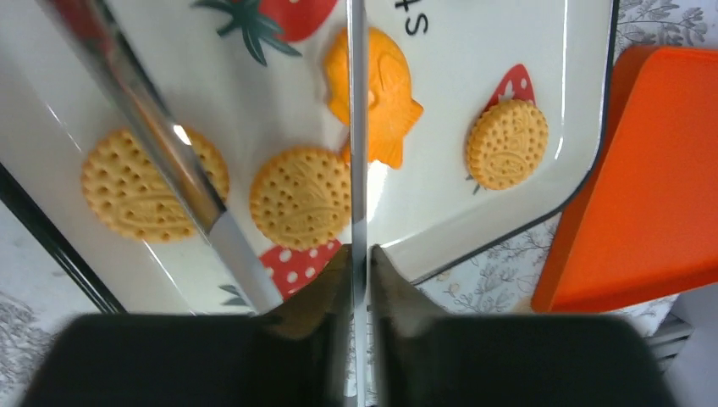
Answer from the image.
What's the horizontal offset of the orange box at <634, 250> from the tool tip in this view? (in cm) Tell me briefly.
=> Roughly 23.4 cm to the right for the orange box.
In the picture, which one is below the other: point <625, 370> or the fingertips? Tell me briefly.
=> In the picture, point <625, 370> is below the fingertips.
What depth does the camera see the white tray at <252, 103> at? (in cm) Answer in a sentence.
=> The white tray sits about 14.5 cm away.
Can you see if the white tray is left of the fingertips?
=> Yes.
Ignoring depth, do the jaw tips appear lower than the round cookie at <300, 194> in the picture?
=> Yes.
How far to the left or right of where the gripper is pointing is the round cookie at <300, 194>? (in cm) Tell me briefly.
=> 2.6 cm to the left or so.
